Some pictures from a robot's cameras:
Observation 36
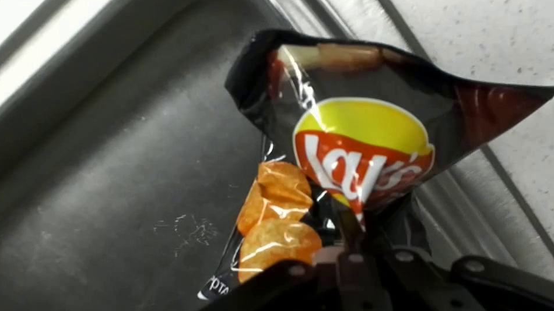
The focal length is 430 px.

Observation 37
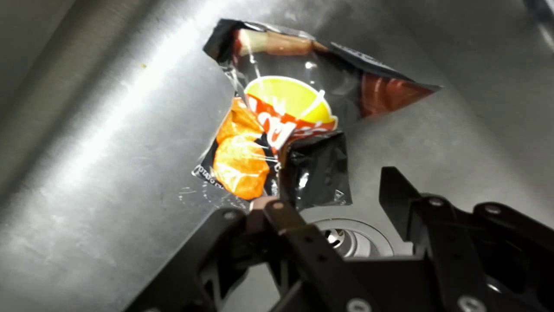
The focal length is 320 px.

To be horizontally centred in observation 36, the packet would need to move left.
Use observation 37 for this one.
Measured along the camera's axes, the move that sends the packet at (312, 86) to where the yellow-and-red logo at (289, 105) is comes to 1.1 cm to the left, 0.9 cm down and 0.1 cm forward.
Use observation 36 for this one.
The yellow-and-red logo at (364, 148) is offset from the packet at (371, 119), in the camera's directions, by 0.2 cm to the left, 1.0 cm down and 0.1 cm forward.
